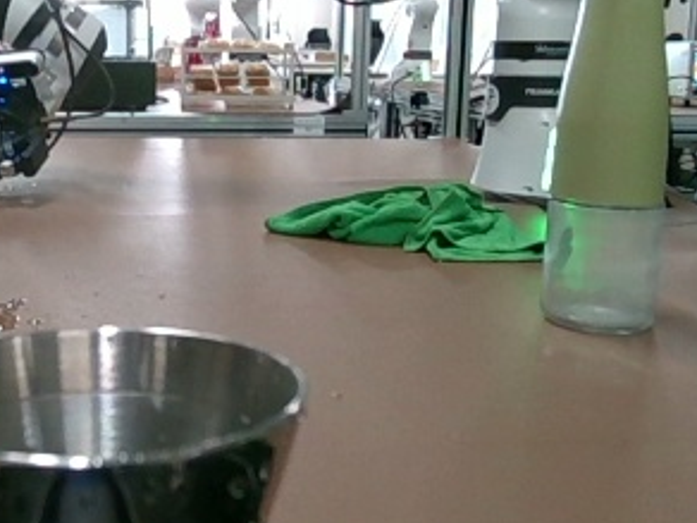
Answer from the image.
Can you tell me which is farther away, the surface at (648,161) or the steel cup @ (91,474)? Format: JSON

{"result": "surface at (648,161)"}

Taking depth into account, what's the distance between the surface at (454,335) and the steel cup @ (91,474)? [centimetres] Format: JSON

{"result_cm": 54.2}

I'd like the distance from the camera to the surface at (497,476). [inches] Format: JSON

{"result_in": 16.7}

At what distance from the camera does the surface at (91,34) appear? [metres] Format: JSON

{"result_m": 1.120}

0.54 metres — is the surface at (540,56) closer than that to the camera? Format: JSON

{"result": false}

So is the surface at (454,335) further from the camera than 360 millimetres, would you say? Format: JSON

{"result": true}

